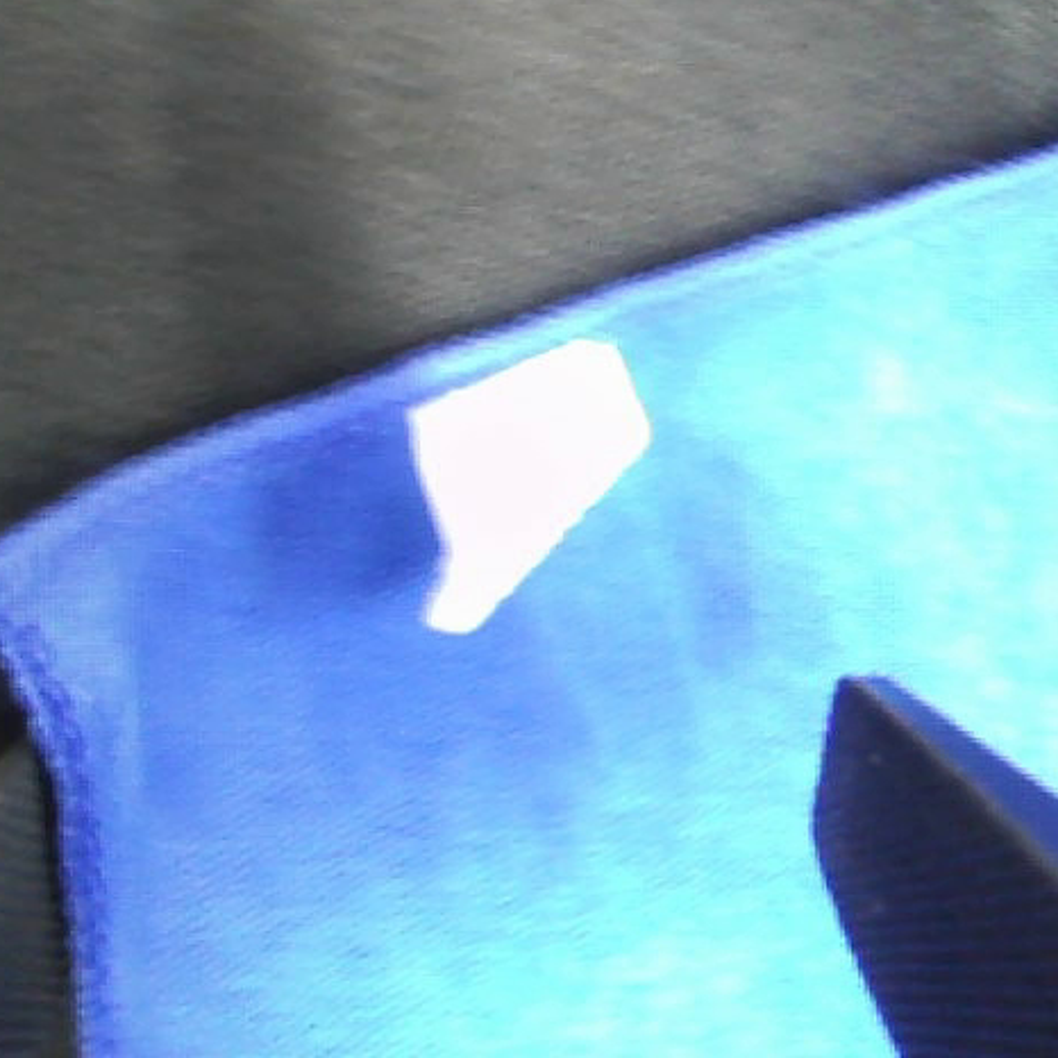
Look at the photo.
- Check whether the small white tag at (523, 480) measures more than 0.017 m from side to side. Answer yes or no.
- Yes.
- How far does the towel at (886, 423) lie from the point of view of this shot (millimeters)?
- Roughly 151 mm.
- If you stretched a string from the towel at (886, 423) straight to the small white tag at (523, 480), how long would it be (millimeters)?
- Roughly 52 mm.
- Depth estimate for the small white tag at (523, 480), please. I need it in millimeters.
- Roughly 135 mm.
